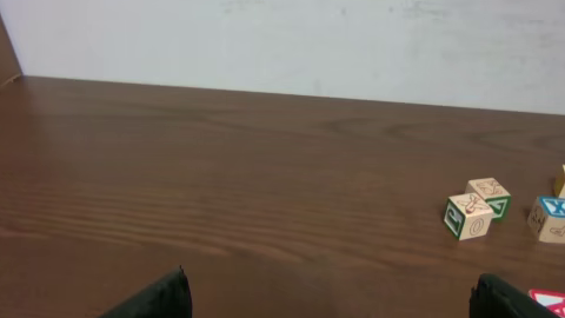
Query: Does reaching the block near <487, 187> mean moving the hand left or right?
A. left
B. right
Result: B
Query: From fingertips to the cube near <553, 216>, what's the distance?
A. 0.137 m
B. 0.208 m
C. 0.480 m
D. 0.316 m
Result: D
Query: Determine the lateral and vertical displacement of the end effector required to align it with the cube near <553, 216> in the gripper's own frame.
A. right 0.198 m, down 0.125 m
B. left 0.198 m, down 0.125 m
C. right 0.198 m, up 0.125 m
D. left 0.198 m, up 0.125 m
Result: A
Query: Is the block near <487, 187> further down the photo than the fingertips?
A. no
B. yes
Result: A
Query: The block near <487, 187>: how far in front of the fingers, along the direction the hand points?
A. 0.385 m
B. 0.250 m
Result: B
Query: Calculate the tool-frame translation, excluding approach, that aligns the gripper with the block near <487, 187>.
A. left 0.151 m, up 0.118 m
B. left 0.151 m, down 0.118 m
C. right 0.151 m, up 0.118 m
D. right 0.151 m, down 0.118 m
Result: D
